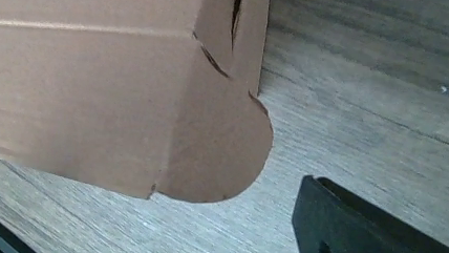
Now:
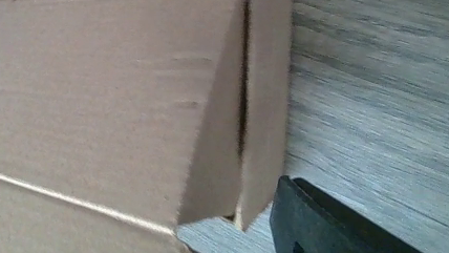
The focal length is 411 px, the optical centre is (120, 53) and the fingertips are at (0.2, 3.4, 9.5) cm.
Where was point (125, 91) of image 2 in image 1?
out of view
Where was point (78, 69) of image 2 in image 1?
out of view
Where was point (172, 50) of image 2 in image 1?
out of view
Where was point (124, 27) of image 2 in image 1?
out of view
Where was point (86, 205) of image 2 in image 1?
[106, 28]
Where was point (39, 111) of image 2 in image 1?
out of view
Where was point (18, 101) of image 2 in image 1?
out of view
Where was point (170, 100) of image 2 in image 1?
out of view
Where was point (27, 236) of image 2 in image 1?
[46, 58]
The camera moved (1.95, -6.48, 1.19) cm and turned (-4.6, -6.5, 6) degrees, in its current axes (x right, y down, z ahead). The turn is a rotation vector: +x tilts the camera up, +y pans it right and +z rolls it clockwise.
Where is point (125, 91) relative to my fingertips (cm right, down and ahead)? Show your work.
Match in image 1: out of view, so can't triangulate
Estimated depth ≈ 13.9 cm
Right of the camera = (x − centre x) × depth ÷ focal length = (125 − 120) × 13.9 ÷ 411 = 0.2 cm
Down from the camera = (y − centre y) × depth ÷ focal length = (91 − 53) × 13.9 ÷ 411 = 1.3 cm
From the fingertips = (right, down, depth) − fingertips = (0.2, 1.3, 13.9) − (0.2, 3.4, 9.5) = (0.0, -2.1, 4.4) cm
Between the fingers? no
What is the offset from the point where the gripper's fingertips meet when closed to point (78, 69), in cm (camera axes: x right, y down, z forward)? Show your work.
Match in image 1: out of view, so can't triangulate
Estimated depth ≈ 15.6 cm
Right of the camera = (x − centre x) × depth ÷ focal length = (78 − 120) × 15.6 ÷ 411 = -1.6 cm
Down from the camera = (y − centre y) × depth ÷ focal length = (69 − 53) × 15.6 ÷ 411 = 0.6 cm
From the fingertips = (right, down, depth) − fingertips = (-1.6, 0.6, 15.6) − (0.2, 3.4, 9.5) = (-1.8, -2.8, 6.1) cm
Between the fingers? no
